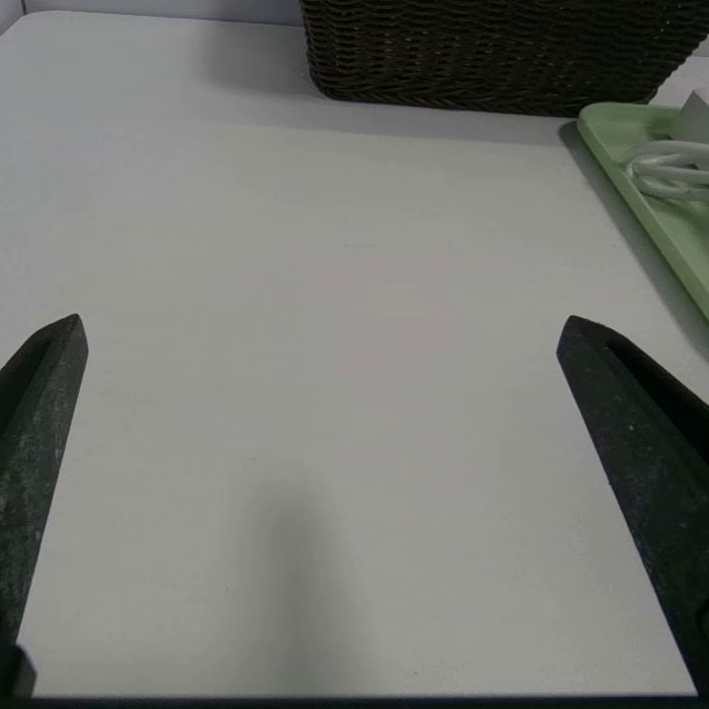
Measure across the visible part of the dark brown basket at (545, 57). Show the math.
Physical size ≈ 23.9 cm
Edges: (309, 58), (685, 58)
Apparent size = 685 - 309 = 376 px
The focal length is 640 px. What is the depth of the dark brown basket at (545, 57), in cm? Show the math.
Distance from the camera = focal length · physical size / apparent size = 640 · 23.9 / 376 = 40.7 cm
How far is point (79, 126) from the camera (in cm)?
39.0
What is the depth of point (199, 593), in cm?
18.6
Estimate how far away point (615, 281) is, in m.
0.308
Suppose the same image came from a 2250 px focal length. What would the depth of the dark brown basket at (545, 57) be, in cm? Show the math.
Distance from the camera = focal length · physical size / apparent size = 2250 · 23.9 / 376 = 143.0 cm
